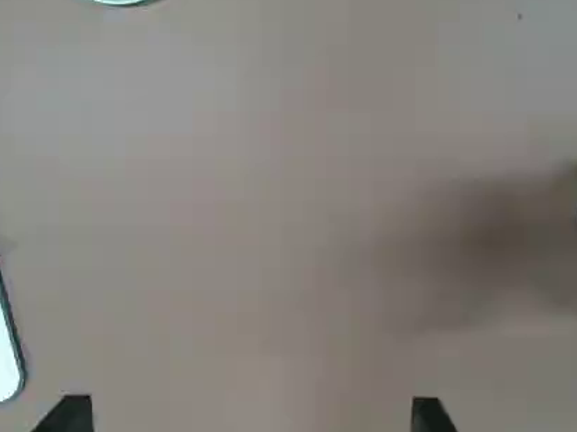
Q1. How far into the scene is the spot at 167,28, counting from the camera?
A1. 614 millimetres

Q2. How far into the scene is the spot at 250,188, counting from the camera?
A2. 645 millimetres

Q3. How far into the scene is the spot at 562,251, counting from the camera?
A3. 653 millimetres

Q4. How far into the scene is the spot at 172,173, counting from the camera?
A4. 643 millimetres

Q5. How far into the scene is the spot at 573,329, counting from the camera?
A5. 670 millimetres

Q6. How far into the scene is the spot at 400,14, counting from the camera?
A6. 608 millimetres

